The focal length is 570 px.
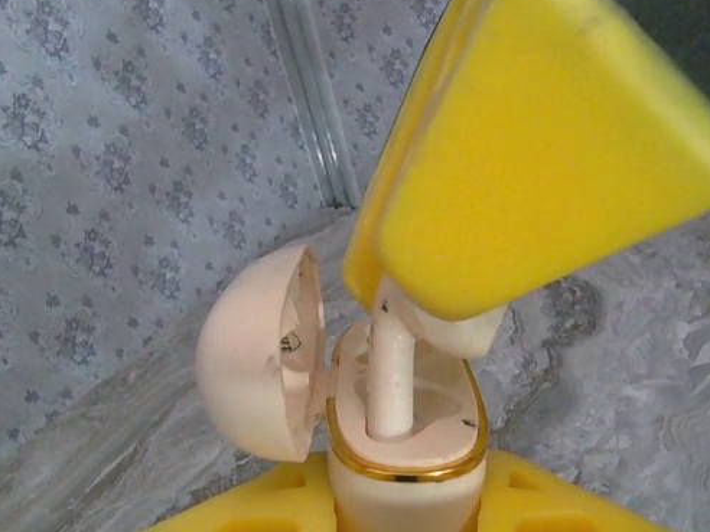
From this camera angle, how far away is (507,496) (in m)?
0.070

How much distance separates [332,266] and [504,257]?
0.578 metres

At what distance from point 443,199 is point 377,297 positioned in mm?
19

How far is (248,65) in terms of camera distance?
28.72 inches

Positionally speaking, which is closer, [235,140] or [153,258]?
[153,258]

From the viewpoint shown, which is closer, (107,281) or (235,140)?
(107,281)

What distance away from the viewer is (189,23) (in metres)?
0.651

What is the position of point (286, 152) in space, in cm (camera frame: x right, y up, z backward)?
(-9.3, 15.7, -79.4)

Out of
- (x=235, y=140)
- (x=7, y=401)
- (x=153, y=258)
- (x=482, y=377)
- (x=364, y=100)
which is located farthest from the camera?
(x=364, y=100)

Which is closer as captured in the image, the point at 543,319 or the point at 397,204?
the point at 397,204

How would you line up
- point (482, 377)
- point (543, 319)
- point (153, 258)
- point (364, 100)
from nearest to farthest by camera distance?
1. point (482, 377)
2. point (543, 319)
3. point (153, 258)
4. point (364, 100)

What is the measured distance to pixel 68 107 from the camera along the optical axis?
0.544 metres

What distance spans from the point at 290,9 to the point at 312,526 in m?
0.779

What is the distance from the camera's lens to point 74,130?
0.549 metres

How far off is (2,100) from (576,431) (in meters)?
0.523

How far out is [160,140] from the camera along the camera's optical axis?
628 millimetres

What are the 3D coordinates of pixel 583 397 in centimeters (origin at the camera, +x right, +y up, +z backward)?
(15.6, -8.9, -37.2)

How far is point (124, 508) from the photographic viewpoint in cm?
39.3

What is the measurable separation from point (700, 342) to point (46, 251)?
0.550 meters

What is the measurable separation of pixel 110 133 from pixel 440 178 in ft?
1.926

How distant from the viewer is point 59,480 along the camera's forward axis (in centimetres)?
43.6

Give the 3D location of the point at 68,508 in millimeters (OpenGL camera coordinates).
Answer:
(-201, -171, -407)

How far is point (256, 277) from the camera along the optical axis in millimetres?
79
